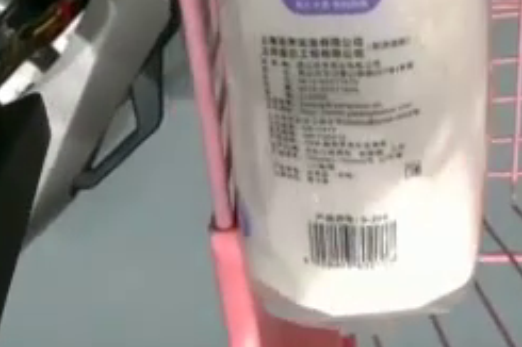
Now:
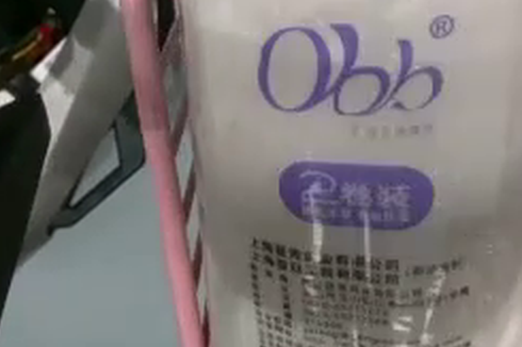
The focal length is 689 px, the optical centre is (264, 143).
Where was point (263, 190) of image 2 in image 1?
out of view
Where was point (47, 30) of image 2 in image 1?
[66, 5]
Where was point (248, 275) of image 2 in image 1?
[259, 69]
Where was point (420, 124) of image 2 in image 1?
out of view
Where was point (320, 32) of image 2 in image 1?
out of view
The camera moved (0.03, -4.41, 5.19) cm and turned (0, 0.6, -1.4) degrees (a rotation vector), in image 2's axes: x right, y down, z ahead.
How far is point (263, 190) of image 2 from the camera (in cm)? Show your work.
Same point in image 1: out of view, so can't triangulate
Depth by eye ≈ 11.7 cm
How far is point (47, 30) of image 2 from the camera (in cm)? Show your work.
Same point in image 1: (66, 5)
Lens distortion: small
Corrected for the turn = (66, 5) rotated by (0, -0.6, 1.4) degrees = (62, 0)
Disparity in y = 0 − 30 = -30 px
Pixels from centre = 0 − 143 = -143 px
Depth = (focal length × move down − pixels from centre × move ahead) ÷ disparity = (689 × (-4.41) − (-143) × 5.19) ÷ (-30) = (-3038.49 − (-742.17)) ÷ (-30) = -2296.32 ÷ (-30) = 76.5 cm
